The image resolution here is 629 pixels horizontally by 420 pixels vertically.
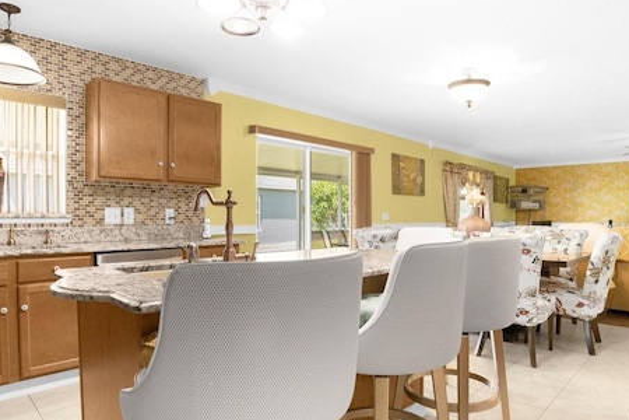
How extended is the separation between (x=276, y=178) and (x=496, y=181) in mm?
6331

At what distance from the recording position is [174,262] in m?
1.80

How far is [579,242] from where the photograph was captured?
12.6ft

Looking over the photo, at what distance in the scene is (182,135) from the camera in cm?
376

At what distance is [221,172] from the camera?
416cm

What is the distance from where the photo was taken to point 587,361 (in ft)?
10.5

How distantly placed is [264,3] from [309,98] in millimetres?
2959

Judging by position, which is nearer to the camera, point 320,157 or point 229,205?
point 229,205

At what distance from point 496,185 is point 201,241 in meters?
7.60

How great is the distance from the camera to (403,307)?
1.27 metres

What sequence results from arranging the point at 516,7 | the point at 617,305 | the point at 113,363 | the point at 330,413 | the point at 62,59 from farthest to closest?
the point at 617,305 > the point at 62,59 > the point at 516,7 > the point at 113,363 > the point at 330,413

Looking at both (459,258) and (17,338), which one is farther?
(17,338)

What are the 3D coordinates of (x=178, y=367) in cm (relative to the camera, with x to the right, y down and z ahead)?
(-26, 30, 82)

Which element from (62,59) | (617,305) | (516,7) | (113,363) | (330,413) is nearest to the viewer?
(330,413)

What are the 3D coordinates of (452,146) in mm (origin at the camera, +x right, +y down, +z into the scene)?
(2501, -1143, 7631)

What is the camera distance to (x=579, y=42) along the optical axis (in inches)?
126

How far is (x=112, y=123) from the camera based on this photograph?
3407 millimetres

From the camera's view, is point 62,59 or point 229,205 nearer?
point 229,205

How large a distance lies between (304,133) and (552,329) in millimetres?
3274

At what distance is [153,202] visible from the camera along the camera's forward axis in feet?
12.8

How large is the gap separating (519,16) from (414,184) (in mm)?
3971

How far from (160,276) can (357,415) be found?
0.90 m

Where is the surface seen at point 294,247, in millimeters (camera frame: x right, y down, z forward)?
(-234, 449, 5097)
